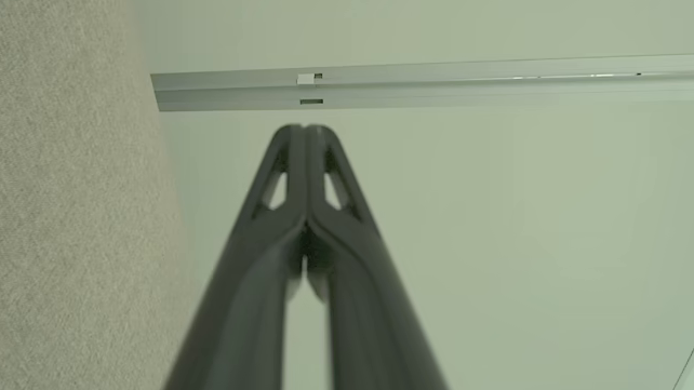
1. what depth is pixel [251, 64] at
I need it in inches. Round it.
29
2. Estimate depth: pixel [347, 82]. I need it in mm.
744
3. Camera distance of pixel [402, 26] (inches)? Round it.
27
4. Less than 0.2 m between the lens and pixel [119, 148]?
no
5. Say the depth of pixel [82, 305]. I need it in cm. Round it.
29
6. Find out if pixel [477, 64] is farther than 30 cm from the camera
yes
